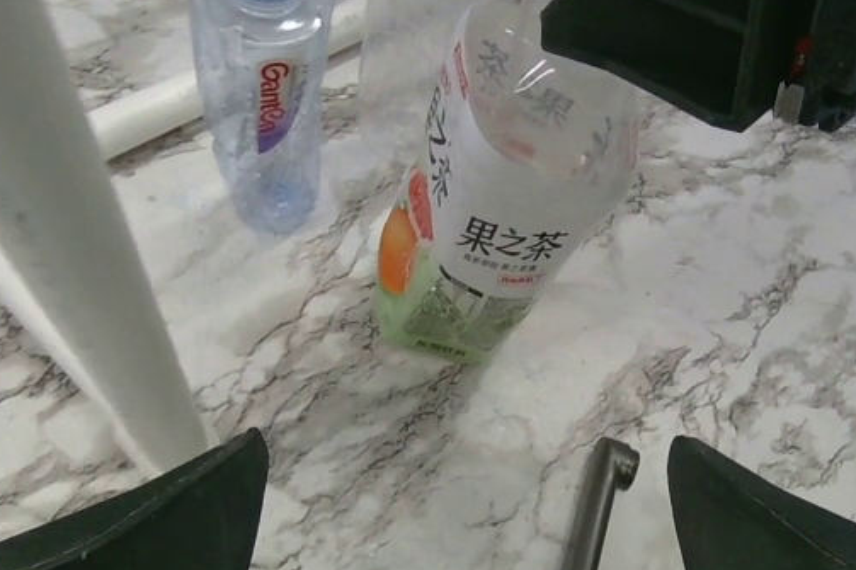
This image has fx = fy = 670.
pointing line of jaws within 1.6 inches of the white pipe at (24, 159)
Options: Yes | No
No
pointing line of jaws within 2 inches of the bottle at (259, 2)
Options: No | Yes
No
How far does the TCP still need to travel forward to reach the level of the bottle at (259, 2)?
Options: 7.1 inches | 3.3 inches
7.1 inches
How far is the white pipe at (24, 159) in front of your fingers, counting only the gripper's forward direction?
0.7 inches
